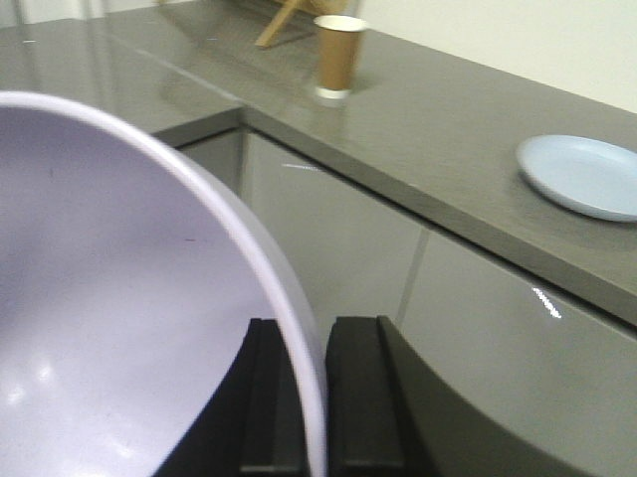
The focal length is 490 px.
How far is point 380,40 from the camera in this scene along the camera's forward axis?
1290 millimetres

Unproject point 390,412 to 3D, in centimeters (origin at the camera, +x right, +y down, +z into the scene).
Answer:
(1.3, 3.3, 8.4)

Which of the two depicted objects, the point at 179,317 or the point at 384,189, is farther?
the point at 384,189

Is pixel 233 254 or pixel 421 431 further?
pixel 233 254

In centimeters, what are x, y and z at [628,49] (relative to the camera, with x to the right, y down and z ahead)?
(64.6, -36.1, 102.8)

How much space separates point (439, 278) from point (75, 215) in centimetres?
69.1

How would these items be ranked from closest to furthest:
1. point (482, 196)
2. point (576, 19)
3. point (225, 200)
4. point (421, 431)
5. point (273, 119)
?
1. point (421, 431)
2. point (225, 200)
3. point (482, 196)
4. point (273, 119)
5. point (576, 19)

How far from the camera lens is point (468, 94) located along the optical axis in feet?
3.367

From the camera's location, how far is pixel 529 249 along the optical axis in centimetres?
65.0

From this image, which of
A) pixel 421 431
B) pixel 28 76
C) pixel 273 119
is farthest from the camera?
pixel 28 76

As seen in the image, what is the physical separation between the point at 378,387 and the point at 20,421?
0.430 feet

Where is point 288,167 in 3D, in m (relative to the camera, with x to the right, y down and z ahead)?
(-0.054, -0.103, 0.917)

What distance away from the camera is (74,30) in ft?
3.828

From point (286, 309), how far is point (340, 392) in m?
0.018

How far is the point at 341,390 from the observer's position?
9.0 centimetres

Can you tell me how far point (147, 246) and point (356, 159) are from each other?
2.135ft

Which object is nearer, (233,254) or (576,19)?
(233,254)

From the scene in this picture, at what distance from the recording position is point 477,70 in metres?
1.158

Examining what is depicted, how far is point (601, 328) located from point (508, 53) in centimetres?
79.2

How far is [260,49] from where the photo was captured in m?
1.155

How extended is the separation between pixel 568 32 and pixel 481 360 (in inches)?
30.19

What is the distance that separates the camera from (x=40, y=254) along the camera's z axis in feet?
0.514

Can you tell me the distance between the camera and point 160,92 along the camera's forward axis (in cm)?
92.6
